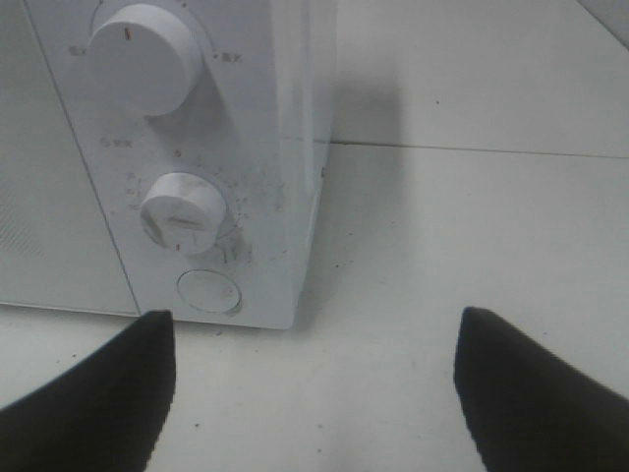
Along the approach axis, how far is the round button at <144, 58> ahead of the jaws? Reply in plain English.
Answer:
The forward distance from the fingertips along the approach axis to the round button at <144, 58> is 8.2 centimetres.
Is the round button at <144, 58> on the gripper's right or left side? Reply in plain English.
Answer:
To bring the tool in line with the round button at <144, 58>, nudge it left.
